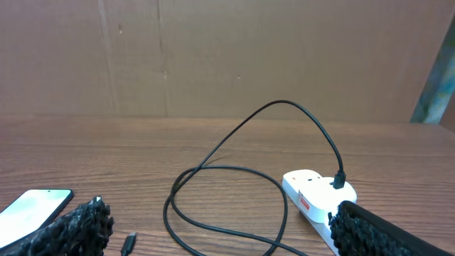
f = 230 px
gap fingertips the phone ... 36.1 cm
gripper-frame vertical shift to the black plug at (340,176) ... down: 10.4 cm
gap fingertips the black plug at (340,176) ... 24.0 cm
